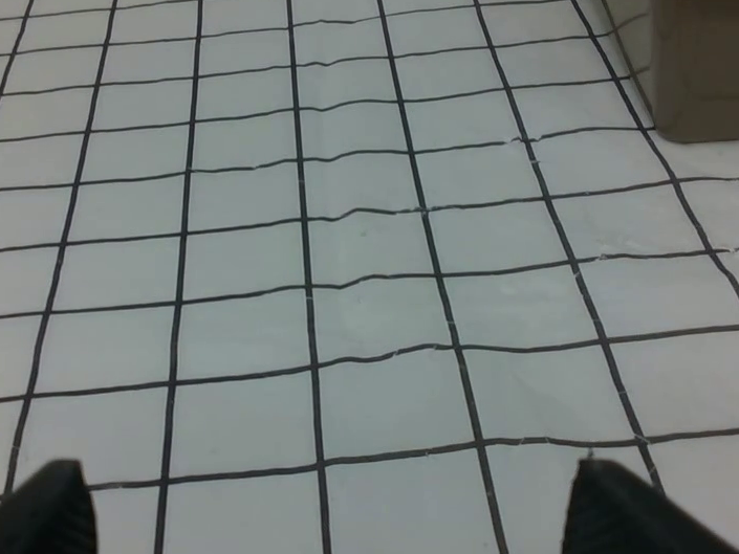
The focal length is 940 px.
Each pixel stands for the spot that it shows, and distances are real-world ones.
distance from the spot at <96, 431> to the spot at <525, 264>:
161 mm.
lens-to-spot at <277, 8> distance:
508 mm.
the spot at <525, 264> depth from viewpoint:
348 mm.
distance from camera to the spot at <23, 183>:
402 mm.
